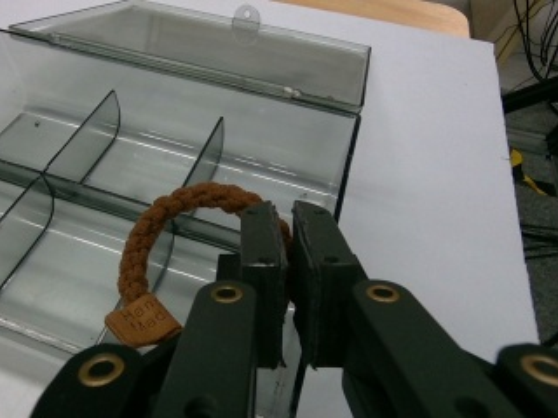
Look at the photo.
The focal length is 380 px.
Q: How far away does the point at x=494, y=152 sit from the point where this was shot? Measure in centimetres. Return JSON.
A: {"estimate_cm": 22.4}
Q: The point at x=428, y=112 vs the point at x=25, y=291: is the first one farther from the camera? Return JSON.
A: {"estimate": true}
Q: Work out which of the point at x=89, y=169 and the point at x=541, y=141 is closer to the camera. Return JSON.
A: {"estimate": "point at x=89, y=169"}
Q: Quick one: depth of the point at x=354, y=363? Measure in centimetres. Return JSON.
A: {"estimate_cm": 7.3}
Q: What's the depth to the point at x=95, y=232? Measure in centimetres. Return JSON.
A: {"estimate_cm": 16.1}
